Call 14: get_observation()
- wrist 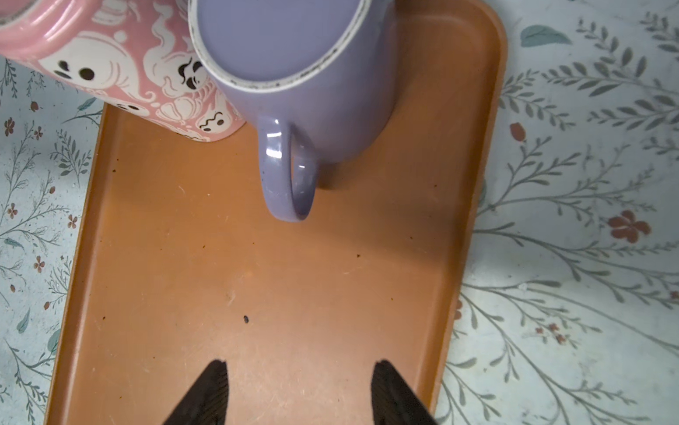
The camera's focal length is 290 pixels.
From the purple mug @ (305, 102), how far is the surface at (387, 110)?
approx. 2.7 inches
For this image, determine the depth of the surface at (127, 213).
approx. 8.4 inches
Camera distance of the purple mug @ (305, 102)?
approx. 4.3 inches
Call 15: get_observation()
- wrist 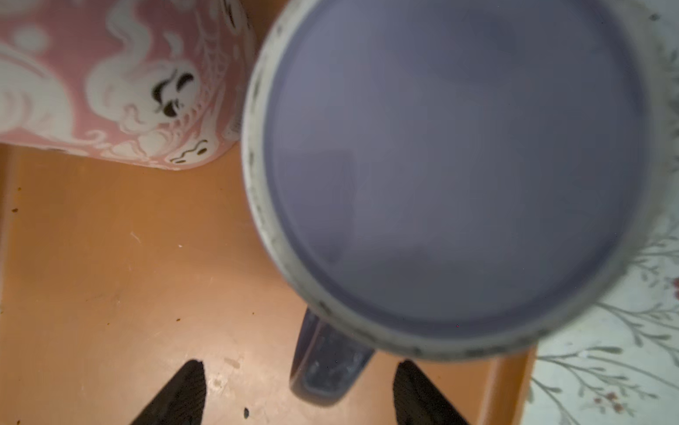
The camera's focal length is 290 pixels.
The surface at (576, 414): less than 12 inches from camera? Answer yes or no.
yes
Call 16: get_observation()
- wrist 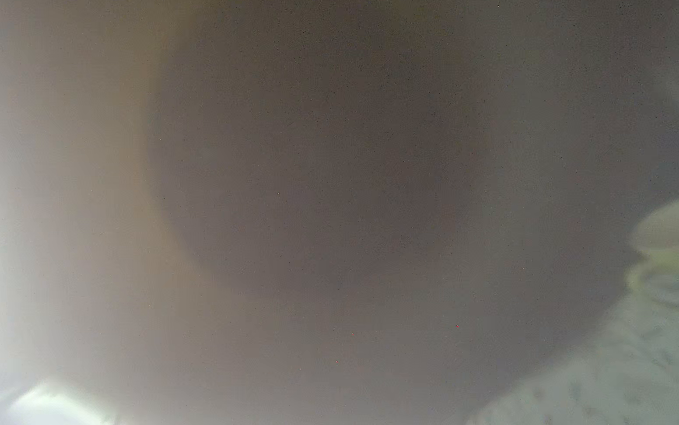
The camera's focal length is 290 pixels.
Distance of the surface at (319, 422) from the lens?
approx. 2.7 inches
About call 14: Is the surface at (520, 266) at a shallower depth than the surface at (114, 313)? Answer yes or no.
yes
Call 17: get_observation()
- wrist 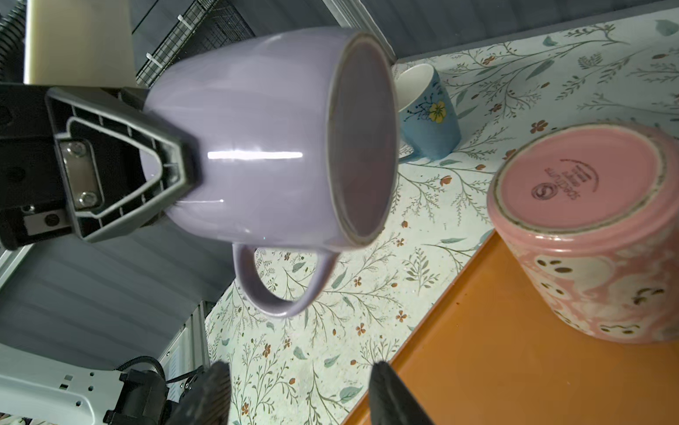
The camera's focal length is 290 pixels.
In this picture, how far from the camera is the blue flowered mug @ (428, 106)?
approx. 14.6 inches
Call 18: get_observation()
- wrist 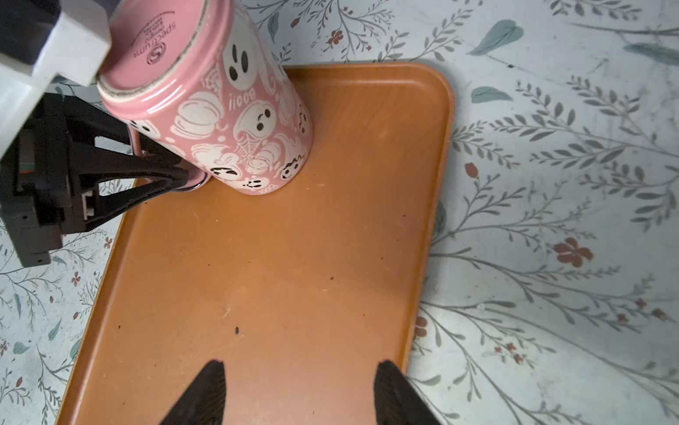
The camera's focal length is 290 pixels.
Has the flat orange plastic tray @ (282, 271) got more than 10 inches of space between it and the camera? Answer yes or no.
no
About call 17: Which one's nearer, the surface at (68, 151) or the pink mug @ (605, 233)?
the surface at (68, 151)
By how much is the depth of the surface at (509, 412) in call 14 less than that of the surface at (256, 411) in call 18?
1.2 inches
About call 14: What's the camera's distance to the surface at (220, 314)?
approx. 7.6 inches
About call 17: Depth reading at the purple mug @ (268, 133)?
approx. 3.5 inches
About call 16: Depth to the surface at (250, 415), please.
approx. 2.7 inches
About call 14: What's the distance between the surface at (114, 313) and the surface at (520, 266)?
approx. 10.9 inches
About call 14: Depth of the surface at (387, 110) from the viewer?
approx. 6.5 inches
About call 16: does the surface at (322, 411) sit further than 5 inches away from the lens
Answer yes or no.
no
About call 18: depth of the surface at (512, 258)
approx. 7.1 inches
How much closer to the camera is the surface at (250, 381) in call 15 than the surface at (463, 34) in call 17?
17.0 inches
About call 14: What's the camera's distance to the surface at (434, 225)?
approx. 6.8 inches
